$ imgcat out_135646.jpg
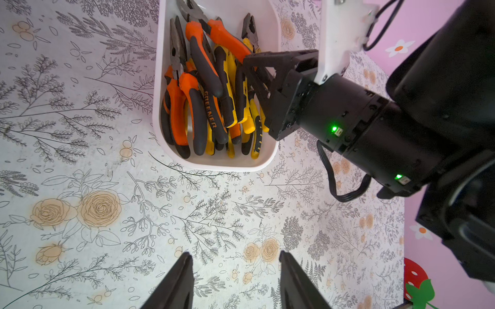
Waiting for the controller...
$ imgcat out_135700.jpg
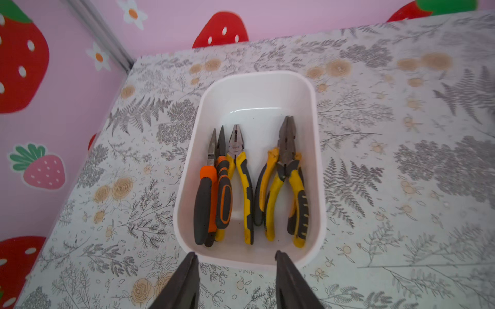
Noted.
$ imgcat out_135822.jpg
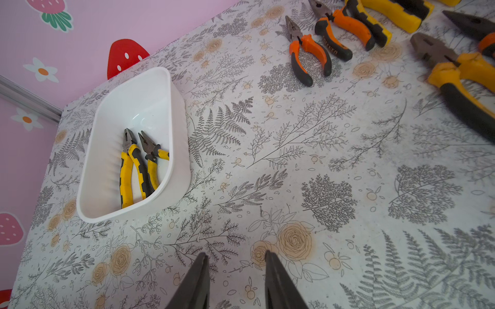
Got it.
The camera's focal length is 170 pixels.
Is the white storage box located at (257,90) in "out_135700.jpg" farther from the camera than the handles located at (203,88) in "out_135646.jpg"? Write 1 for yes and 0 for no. 1
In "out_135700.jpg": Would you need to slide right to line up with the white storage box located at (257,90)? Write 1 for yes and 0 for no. 1
